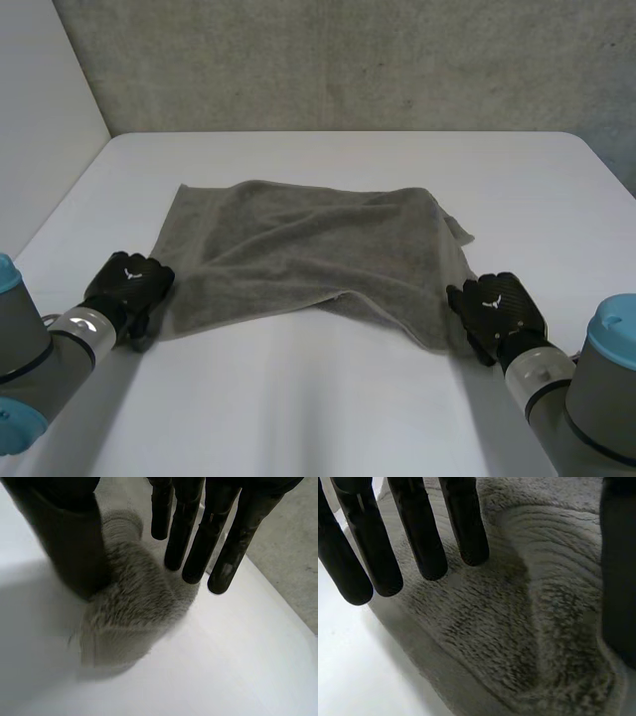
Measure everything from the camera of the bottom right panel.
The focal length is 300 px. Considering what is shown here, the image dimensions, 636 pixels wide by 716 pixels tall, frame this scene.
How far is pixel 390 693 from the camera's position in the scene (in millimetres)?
153

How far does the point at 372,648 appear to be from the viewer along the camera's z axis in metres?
0.185

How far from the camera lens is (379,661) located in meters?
0.174

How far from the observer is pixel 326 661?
20.6cm

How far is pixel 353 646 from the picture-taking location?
199 millimetres

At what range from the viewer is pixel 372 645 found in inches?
7.37
